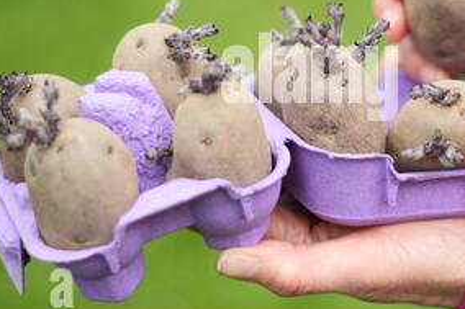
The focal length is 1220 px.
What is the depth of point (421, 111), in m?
0.61
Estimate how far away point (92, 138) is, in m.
0.55
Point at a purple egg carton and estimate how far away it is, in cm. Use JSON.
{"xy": [151, 205], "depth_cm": 55.5}
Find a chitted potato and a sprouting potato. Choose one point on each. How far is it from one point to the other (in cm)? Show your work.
Chitted potato: pixel (331, 87), depth ≈ 60.2 cm
Sprouting potato: pixel (76, 177), depth ≈ 54.6 cm
Difference in the image plane ≈ 12.2 cm
Depth difference = 60.2 − 54.6 = 5.6 cm
Straight-line distance = √(difference in the image plane² + depth difference²) = √(12.2² + 5.6²) = 13.4 cm
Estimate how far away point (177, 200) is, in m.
0.56
